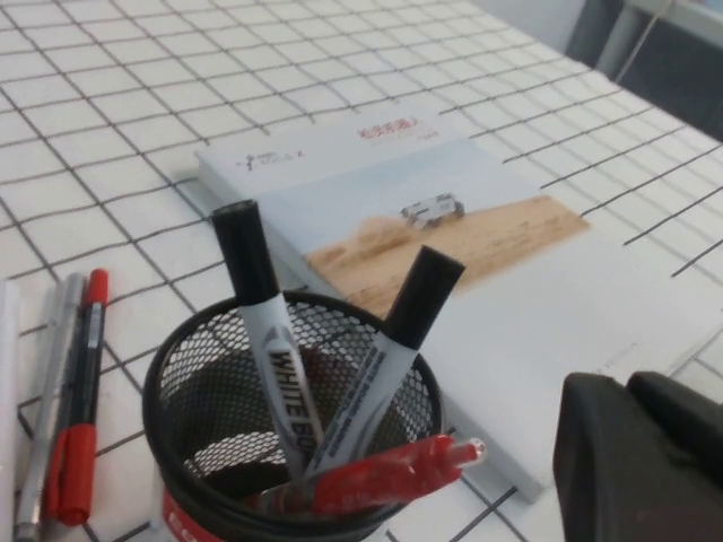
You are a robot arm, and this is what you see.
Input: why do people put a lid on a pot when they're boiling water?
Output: the lid keeps heat in, so the water boils faster.
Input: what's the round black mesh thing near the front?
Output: it's a mesh pen holder.
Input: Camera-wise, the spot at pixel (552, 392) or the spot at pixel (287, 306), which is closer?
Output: the spot at pixel (287, 306)
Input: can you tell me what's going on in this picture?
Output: a few writing tools are standing in a holder on a white table, with more lying off to the left. behind the holder there's a thick white book or box with a desert-like picture on it. part of a dark gripper shows at the lower right.
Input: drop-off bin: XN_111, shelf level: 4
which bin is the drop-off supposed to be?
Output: bin XN_111
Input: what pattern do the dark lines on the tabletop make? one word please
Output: grid
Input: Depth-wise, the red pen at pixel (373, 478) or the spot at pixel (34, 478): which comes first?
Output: the red pen at pixel (373, 478)
